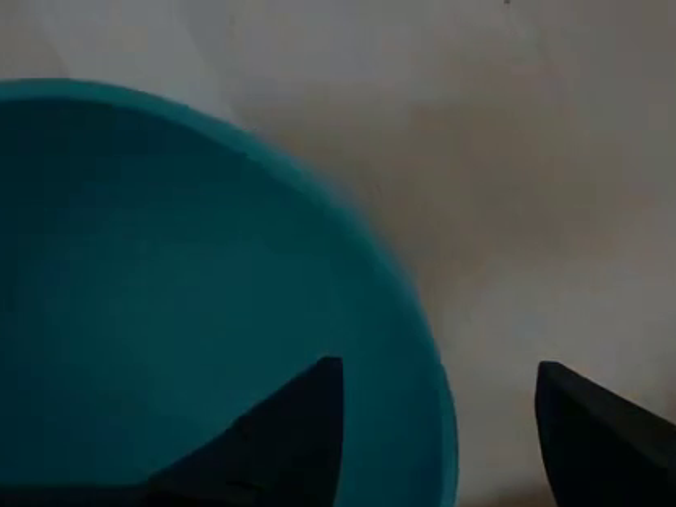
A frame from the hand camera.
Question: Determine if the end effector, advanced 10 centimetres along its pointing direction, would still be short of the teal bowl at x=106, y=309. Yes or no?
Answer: no

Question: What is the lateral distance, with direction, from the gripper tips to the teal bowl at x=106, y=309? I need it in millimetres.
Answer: 104 millimetres left

